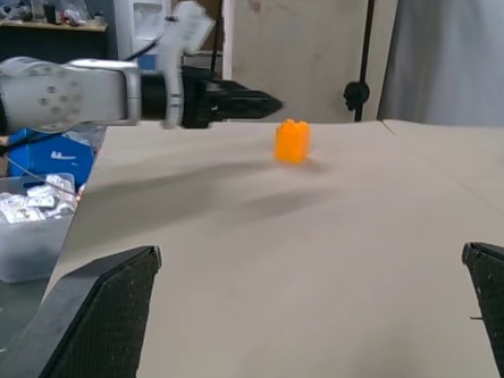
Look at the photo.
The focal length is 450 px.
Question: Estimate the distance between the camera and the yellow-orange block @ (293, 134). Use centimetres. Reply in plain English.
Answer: About 52.4 cm from the camera.

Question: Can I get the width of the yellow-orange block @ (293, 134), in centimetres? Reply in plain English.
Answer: Looks like 4.0 cm.

